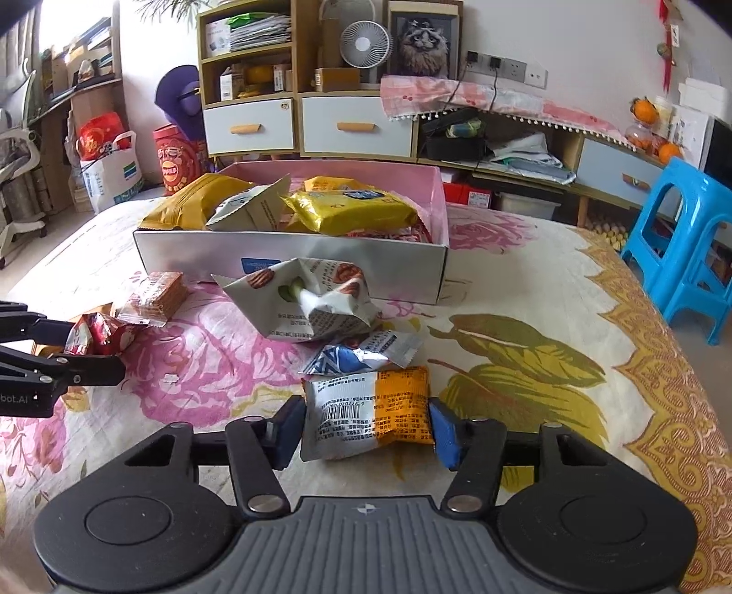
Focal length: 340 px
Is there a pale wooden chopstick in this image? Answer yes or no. No
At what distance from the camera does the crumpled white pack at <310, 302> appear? 16.1 centimetres
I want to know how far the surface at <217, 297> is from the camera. 24.1 centimetres
